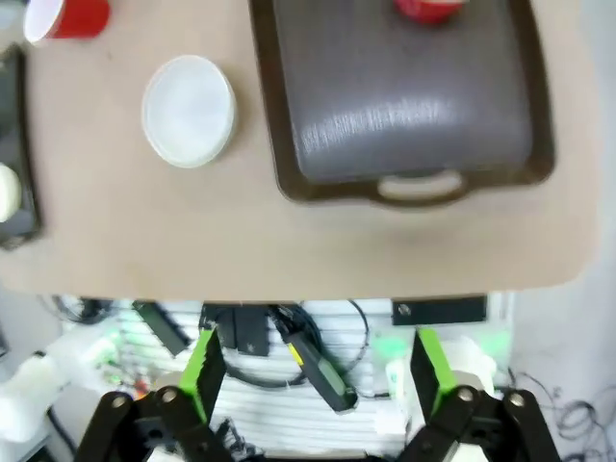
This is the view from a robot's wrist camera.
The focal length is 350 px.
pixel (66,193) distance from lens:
46.8 cm
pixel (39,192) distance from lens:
48.8 cm
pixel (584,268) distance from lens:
31.6 cm
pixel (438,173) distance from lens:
33.1 cm
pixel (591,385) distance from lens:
121.7 cm
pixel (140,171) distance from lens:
42.0 cm
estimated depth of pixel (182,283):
45.4 cm
